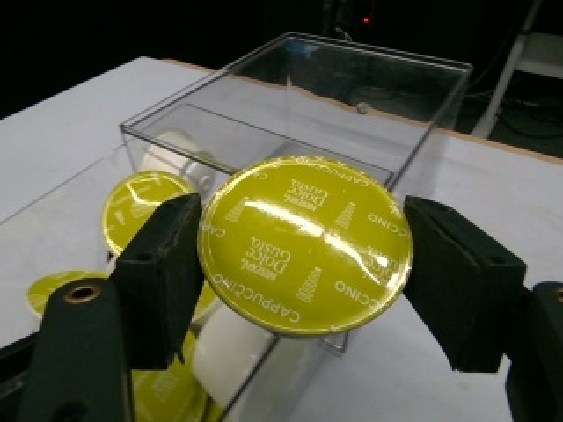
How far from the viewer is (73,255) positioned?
21.4cm

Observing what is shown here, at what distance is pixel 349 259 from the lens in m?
0.085

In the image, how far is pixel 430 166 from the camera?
0.270 m

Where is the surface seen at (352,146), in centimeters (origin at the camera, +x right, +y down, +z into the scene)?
(6.7, -6.1, 36.4)

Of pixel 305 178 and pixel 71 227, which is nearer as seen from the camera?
pixel 305 178

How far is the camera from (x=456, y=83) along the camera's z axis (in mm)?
278

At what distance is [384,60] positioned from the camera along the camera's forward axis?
0.977ft

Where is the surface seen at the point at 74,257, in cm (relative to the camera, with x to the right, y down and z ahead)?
(-11.8, 2.7, 21.5)

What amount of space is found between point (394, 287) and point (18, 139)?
47.0 cm

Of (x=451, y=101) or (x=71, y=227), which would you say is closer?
(x=71, y=227)

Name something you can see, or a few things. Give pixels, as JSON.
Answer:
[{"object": "clear plastic box", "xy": [391, 132]}, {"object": "capsule", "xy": [303, 243]}]

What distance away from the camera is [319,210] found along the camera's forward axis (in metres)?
0.091

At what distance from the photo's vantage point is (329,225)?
8.9cm

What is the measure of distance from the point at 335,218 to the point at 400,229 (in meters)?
0.015

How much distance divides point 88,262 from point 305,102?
0.234 m

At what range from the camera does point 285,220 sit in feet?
0.294

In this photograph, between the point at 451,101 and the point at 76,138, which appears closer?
the point at 451,101

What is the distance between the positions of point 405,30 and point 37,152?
1.428m
